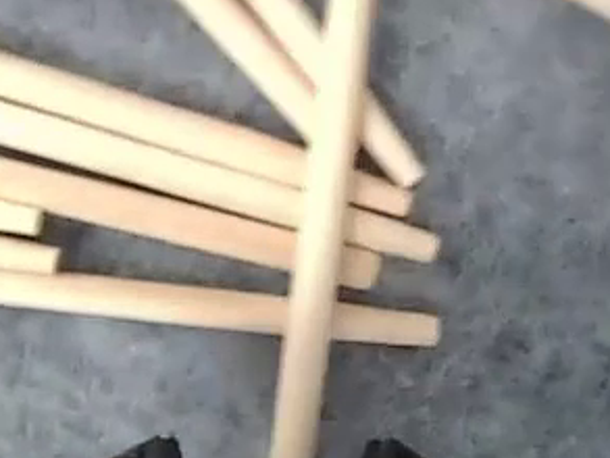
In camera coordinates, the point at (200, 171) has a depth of 127 millimetres.
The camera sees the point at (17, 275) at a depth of 128 millimetres.
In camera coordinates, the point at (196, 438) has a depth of 135 millimetres.
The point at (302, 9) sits 126 millimetres from the camera.
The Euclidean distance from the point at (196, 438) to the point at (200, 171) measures 39 millimetres.
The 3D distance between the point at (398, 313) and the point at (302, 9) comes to 43 millimetres.
